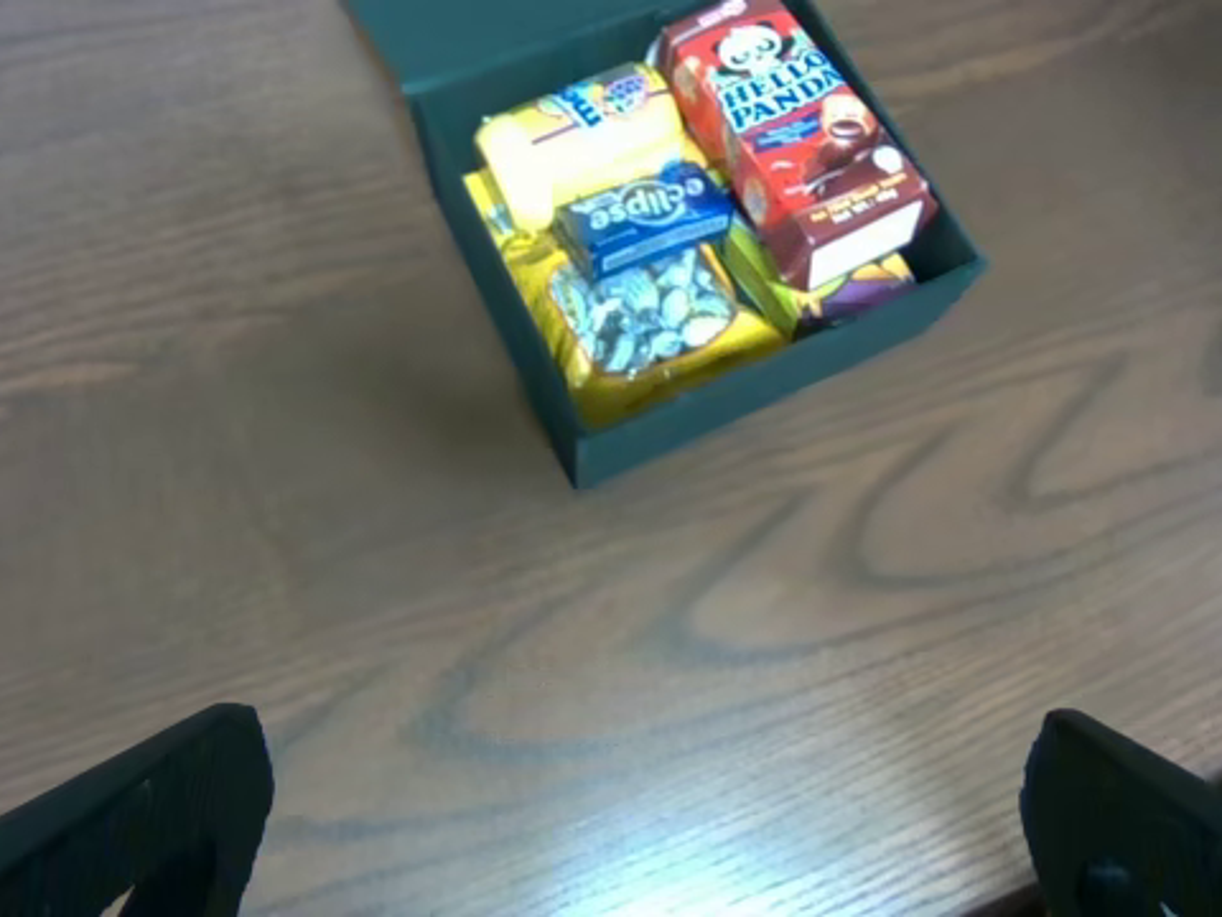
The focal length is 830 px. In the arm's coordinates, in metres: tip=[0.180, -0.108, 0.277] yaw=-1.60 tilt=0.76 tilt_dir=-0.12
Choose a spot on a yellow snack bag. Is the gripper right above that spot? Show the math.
Yellow snack bag: at (647, 329)
Spot straight below the gripper: (584, 727)
Offset right in the picture: about 0.024 m
Offset up in the picture: about 0.179 m
Picture right, in the arm's axes = (cos(yaw), sin(yaw)) = (cos(-1.60), sin(-1.60)) = (-0.029, -1.000)
Picture up, in the arm's axes = (-sin(yaw), cos(yaw)) = (1.000, -0.029)
Move = offset right * picture right + offset up * picture up = 0.024 * (-0.029, -1.000) + 0.179 * (1.000, -0.029) = (0.178, -0.029) m
Goal = tip + move = (0.180, -0.108) + (0.178, -0.029) = (0.358, -0.137) m
Length of the move = sqrt(0.178^2 + (-0.029)^2) = 0.180 m
Lined up (within 0.02 m)? 0.180 >= 0.02, so no
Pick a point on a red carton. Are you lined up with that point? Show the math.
Red carton: at (833, 194)
Spot straight below the gripper: (584, 727)
Offset right in the picture: about 0.096 m
Offset up in the picture: about 0.214 m
Picture right, in the arm's axes = (cos(yaw), sin(yaw)) = (cos(-1.60), sin(-1.60)) = (-0.029, -1.000)
Picture up, in the arm's axes = (-sin(yaw), cos(yaw)) = (1.000, -0.029)
Move = offset right * picture right + offset up * picture up = 0.096 * (-0.029, -1.000) + 0.214 * (1.000, -0.029) = (0.211, -0.102) m
Goal = tip + move = (0.180, -0.108) + (0.211, -0.102) = (0.391, -0.210) m
Length of the move = sqrt(0.211^2 + (-0.102)^2) = 0.234 m
Lined up (within 0.02 m)? 0.234 >= 0.02, so no
